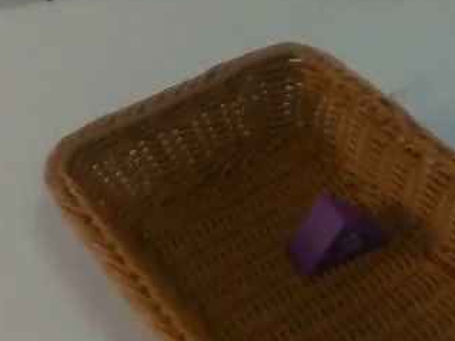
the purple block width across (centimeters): 3.9
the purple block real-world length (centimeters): 5.5
